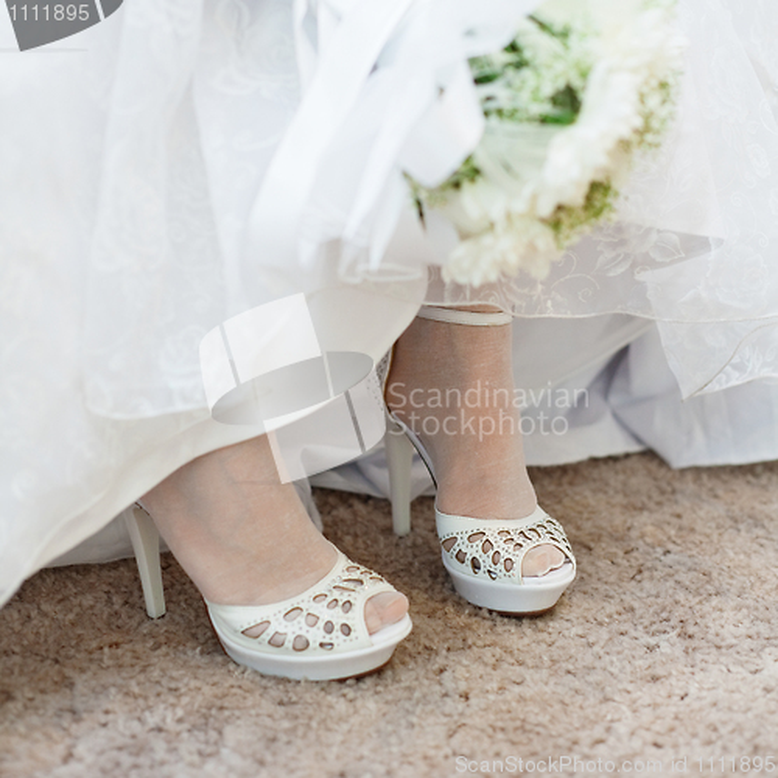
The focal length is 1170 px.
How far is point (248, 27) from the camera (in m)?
0.645
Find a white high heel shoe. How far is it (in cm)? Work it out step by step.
Location: (478, 537)
Endpoints: (419, 313), (522, 612)
Size in the image = √((522 − 419)² + (612 − 313)²) = 316 px
Physical size ≈ 20.0 cm
Depth = focal length × physical size / size in the image = 1170 × 20.0 / 316 = 74.1 cm
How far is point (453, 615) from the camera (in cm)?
74.2
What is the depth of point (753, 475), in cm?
94.1
